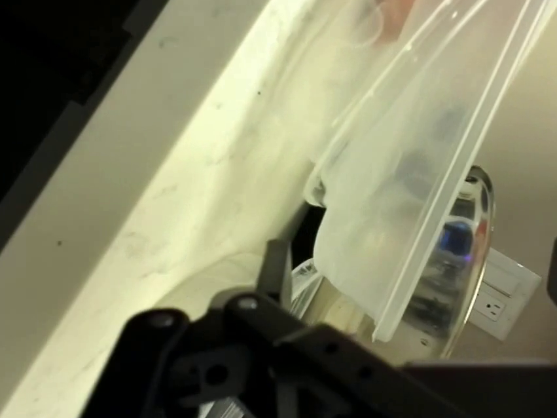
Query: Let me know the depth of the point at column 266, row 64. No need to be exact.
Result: The camera is 23 cm from the point at column 266, row 64.
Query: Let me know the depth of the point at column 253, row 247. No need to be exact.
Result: The camera is 38 cm from the point at column 253, row 247.
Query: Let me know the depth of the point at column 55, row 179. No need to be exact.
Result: The camera is 21 cm from the point at column 55, row 179.
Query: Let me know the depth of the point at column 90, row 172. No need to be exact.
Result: The camera is 20 cm from the point at column 90, row 172.
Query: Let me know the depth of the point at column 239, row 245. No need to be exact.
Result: The camera is 34 cm from the point at column 239, row 245.
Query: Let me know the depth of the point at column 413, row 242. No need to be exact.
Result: The camera is 22 cm from the point at column 413, row 242.
